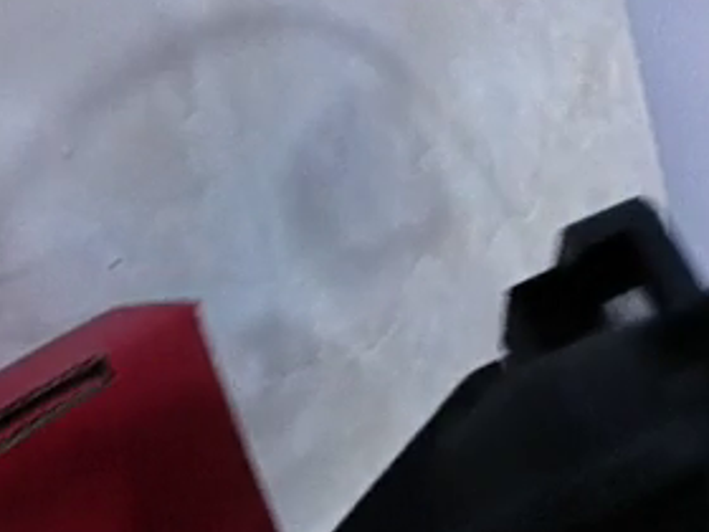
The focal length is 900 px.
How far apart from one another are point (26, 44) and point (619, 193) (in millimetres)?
292

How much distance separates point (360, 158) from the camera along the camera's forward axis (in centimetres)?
23.6

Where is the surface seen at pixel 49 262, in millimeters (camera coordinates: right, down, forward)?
(-55, -2, 156)

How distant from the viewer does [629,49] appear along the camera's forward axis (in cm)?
42.7

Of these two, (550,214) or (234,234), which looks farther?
(550,214)

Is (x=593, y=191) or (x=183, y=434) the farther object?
(x=593, y=191)

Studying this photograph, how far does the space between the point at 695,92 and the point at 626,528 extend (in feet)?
1.358

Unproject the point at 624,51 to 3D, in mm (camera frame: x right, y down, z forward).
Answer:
(130, -108, 422)

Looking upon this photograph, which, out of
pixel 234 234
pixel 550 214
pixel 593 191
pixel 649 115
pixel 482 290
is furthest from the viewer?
pixel 649 115

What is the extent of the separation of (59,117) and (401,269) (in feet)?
0.366

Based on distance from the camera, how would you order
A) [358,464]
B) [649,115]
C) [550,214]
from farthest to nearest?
[649,115] → [550,214] → [358,464]

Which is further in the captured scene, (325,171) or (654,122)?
(654,122)

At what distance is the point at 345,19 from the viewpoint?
0.783 ft

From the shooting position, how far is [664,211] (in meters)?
0.455

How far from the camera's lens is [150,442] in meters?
0.134

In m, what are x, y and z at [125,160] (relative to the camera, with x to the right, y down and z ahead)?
(-0.045, -0.021, 0.173)

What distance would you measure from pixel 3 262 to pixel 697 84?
412 millimetres

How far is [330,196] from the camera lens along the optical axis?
0.224 m

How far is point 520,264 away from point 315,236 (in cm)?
10.9

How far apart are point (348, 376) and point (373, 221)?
4.3 centimetres

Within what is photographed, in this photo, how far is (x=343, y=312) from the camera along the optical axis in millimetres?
222

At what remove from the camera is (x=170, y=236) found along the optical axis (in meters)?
0.181

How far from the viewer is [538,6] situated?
342mm
